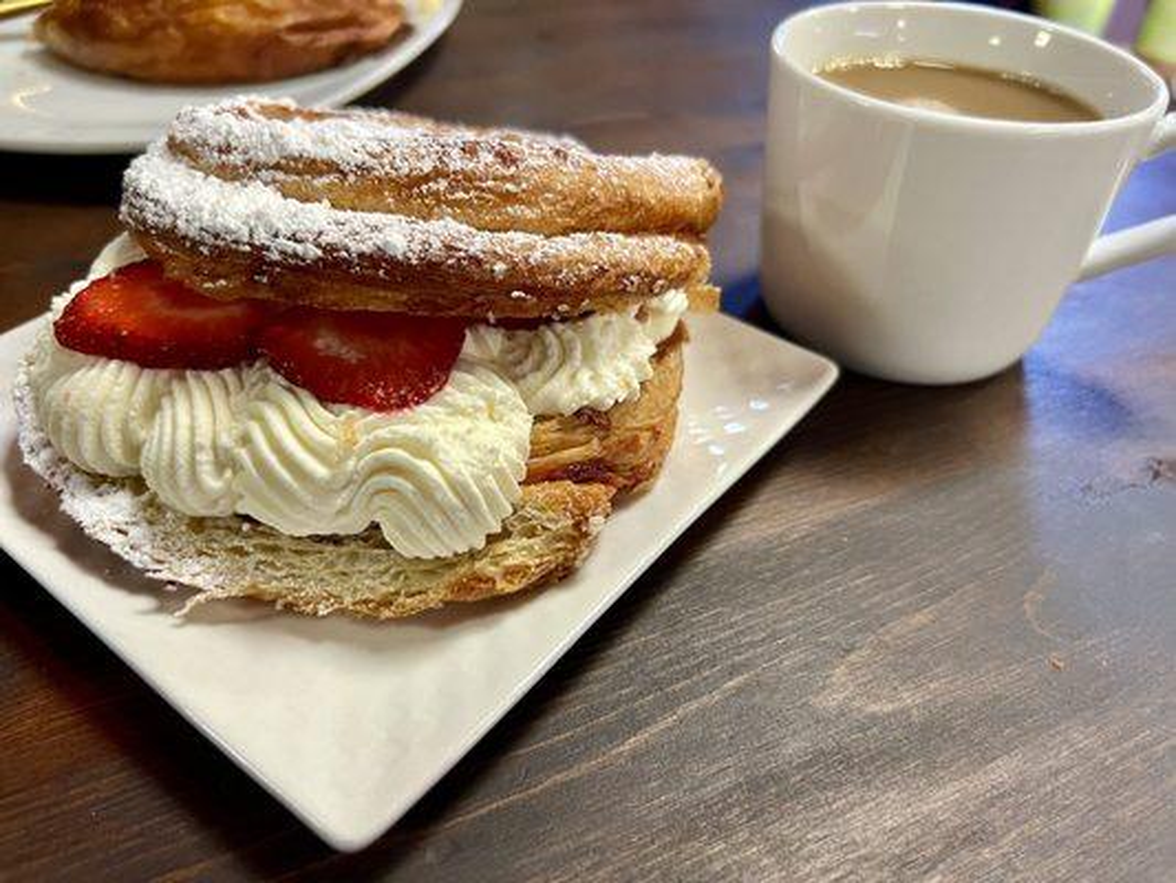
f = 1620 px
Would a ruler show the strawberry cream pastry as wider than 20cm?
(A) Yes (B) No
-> (B)
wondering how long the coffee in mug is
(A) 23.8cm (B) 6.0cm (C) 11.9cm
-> (B)
